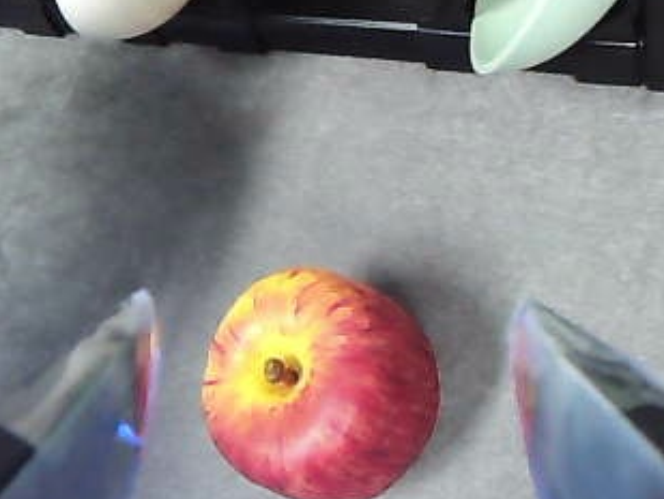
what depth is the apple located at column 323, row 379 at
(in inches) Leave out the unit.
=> 10.9
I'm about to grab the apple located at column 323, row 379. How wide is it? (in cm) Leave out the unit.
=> 7.2
